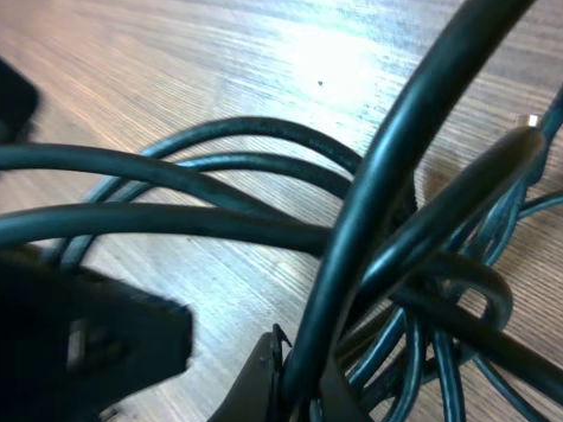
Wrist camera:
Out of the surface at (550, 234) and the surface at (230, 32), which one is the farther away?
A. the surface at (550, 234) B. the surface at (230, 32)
B
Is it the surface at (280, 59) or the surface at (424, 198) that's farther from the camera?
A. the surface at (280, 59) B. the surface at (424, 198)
A
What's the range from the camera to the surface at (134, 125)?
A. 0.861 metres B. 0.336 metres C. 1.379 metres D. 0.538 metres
B
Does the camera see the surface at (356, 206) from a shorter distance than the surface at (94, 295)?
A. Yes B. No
A
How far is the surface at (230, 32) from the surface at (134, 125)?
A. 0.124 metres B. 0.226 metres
A
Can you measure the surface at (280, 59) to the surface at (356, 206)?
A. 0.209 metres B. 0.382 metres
A
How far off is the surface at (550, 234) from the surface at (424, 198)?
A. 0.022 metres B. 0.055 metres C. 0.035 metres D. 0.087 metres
B
